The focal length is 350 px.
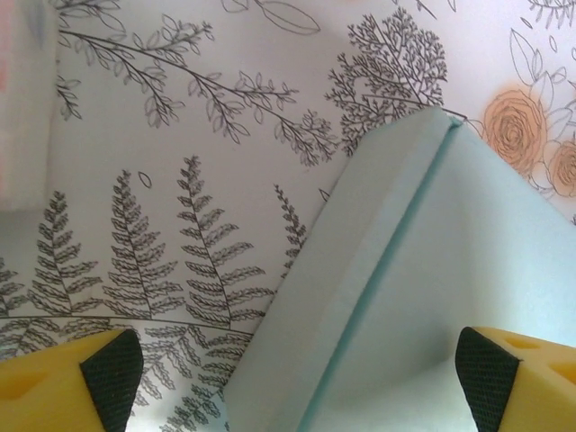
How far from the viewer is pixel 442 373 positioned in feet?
0.34

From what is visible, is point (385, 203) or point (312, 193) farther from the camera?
point (312, 193)

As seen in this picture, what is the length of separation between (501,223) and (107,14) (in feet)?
0.42

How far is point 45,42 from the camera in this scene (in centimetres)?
8.2

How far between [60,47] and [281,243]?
0.277ft

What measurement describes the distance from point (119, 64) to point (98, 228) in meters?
0.05

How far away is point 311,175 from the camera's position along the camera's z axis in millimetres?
122

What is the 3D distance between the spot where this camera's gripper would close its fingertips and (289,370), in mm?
8

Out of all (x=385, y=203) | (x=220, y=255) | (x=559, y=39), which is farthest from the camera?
(x=559, y=39)

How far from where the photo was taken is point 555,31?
159 millimetres

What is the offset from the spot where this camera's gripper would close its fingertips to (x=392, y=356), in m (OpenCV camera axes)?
(0.026, 0.004, 0.001)

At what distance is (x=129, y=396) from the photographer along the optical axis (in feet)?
0.29

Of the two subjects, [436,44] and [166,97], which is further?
[436,44]

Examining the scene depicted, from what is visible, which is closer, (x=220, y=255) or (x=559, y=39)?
(x=220, y=255)

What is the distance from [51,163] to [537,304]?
0.502 ft

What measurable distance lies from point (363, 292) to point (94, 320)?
3.04 inches

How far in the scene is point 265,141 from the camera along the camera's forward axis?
11.5 centimetres

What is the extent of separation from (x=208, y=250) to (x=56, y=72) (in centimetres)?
6.3

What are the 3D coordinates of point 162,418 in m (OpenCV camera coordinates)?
(-0.041, 0.064, 0.110)

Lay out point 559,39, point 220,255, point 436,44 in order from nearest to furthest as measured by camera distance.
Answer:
point 220,255, point 436,44, point 559,39

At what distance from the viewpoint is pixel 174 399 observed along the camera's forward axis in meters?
0.11

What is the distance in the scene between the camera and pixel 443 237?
9.5cm

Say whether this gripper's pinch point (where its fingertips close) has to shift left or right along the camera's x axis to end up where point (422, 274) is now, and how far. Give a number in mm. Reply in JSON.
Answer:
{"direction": "right", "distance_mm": 34}

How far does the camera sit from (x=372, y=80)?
0.13 metres

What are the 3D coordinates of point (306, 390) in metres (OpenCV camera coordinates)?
(0.004, 0.042, 0.085)

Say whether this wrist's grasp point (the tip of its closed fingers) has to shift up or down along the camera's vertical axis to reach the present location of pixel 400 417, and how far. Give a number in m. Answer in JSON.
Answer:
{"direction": "down", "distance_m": 0.023}

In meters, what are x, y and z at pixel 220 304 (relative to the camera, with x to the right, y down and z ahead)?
(-0.023, 0.029, 0.114)
